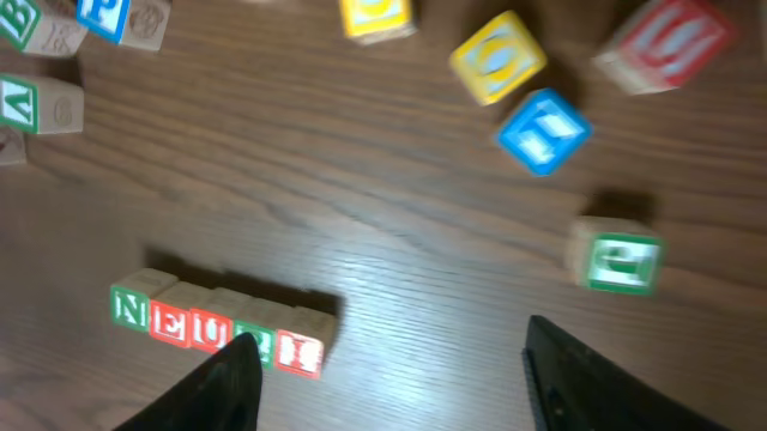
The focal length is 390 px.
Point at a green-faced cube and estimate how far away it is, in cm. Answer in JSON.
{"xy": [134, 291], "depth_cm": 25.8}
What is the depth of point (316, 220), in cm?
24.9
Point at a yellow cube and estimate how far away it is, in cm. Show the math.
Position in the image: (499, 58)
Opposite edges: (478, 33), (517, 86)
Apparent span = √((517 - 478)² + (86 - 33)²) = 66 px
Physical span ≈ 3.0 cm
Depth = focal length × physical span / apparent span = 390 × 3.0 / 66 = 17.7 cm
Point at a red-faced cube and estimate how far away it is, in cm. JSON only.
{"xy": [677, 34], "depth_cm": 16.0}
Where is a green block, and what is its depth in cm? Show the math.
Position in the image: (624, 253)
Opposite edges: (588, 257), (658, 268)
Apparent span = √((658 - 588)² + (268 - 257)²) = 71 px
Physical span ≈ 3.3 cm
Depth = focal length × physical span / apparent span = 390 × 3.3 / 71 = 18.1 cm
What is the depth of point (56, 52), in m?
0.24
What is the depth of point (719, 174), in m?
0.20
